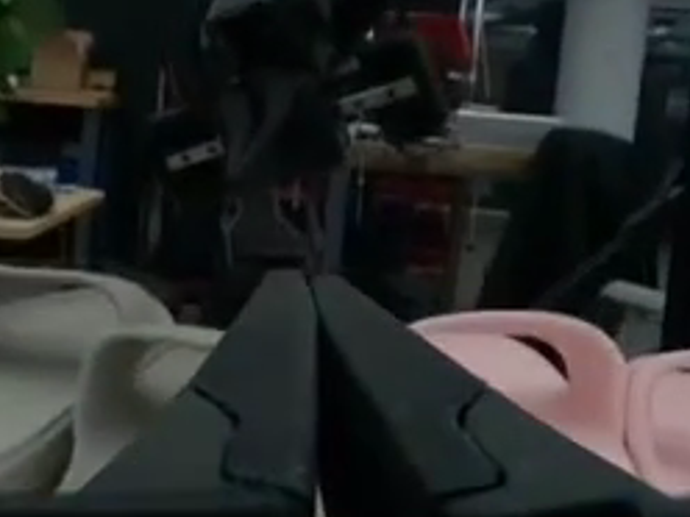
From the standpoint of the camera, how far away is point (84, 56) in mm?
4199

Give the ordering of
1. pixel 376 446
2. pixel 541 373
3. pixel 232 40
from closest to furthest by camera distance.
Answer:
pixel 376 446 < pixel 541 373 < pixel 232 40

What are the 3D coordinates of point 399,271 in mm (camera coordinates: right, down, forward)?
(178, 37, 3233)

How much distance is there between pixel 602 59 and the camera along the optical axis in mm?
4700

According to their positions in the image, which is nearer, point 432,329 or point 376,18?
point 432,329

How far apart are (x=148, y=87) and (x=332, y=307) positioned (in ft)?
14.597

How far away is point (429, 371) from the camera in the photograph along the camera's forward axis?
0.081 m

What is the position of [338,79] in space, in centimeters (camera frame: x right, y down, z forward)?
(-0.5, -10.4, 51.7)

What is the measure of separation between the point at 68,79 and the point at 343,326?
436.3 cm

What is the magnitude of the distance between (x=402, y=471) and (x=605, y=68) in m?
4.910

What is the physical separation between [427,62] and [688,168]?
32.0 centimetres

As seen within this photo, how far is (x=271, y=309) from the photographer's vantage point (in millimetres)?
94

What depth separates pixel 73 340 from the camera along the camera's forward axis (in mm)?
377

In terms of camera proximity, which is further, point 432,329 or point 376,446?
point 432,329

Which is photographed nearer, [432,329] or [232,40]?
[432,329]

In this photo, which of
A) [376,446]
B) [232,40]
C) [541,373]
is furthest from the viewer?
[232,40]

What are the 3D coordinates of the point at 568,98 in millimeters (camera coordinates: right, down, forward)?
(1124, -825, 4728)

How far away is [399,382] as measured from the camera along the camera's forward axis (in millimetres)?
79

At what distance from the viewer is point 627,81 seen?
15.456 ft

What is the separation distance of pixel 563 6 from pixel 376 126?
14.718 ft

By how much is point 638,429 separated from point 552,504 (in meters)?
0.294

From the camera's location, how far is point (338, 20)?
1.867 ft

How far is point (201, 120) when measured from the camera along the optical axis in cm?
54.6
